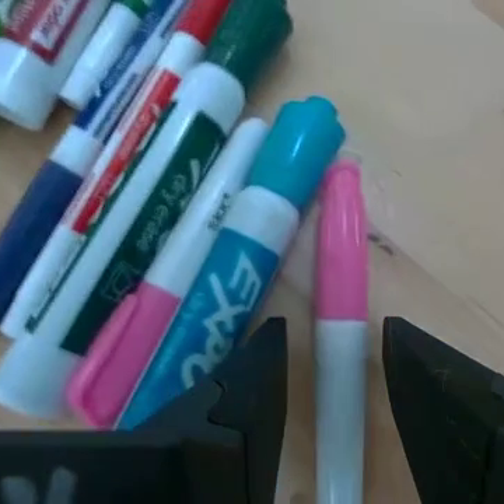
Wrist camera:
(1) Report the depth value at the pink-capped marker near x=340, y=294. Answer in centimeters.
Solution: 10.5 cm
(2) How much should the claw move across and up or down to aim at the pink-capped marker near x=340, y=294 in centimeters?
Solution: right 0.1 cm and up 1.0 cm
